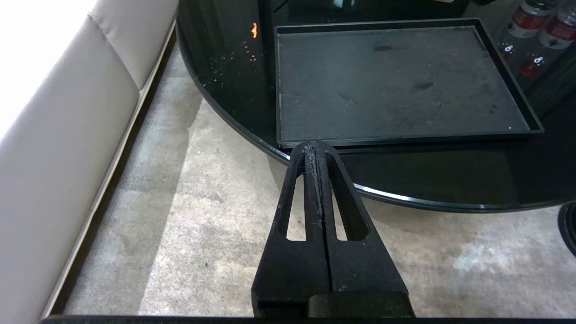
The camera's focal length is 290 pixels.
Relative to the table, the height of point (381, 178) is 0.0 cm.
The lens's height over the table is 34.4 cm.
